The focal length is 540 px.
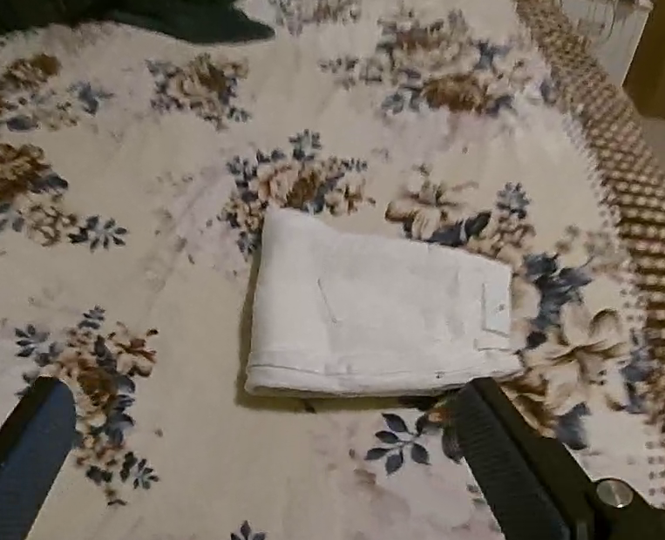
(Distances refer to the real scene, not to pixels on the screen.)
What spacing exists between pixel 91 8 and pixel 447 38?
0.753 metres

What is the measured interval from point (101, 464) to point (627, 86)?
208.7cm

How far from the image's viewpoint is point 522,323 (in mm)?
617

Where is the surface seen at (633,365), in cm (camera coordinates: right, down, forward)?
(37.9, 12.3, 58.9)

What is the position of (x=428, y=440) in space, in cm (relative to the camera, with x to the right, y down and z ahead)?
(10.3, 17.8, 53.6)

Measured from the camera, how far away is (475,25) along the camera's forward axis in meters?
1.050

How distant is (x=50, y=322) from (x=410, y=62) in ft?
2.479

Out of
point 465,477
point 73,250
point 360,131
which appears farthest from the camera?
point 360,131

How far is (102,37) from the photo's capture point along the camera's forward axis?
93.2cm

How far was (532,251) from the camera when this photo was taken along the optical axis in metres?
0.681

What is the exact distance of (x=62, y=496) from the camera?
46.6 centimetres

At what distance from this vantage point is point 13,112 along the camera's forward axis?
78.9 centimetres

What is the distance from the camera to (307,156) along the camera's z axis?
2.506ft

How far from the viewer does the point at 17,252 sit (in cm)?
62.8

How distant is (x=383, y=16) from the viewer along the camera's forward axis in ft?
3.435

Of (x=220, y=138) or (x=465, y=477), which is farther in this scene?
(x=220, y=138)

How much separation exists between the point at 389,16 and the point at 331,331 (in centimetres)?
79.4

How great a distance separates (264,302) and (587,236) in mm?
463

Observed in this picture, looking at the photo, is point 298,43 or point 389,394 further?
point 298,43

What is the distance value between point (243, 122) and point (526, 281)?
0.480m

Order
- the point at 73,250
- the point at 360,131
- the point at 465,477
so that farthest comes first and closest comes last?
the point at 360,131
the point at 73,250
the point at 465,477

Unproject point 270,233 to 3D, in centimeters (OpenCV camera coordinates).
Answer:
(-7.2, -4.2, 62.6)

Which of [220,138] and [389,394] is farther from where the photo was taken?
[220,138]
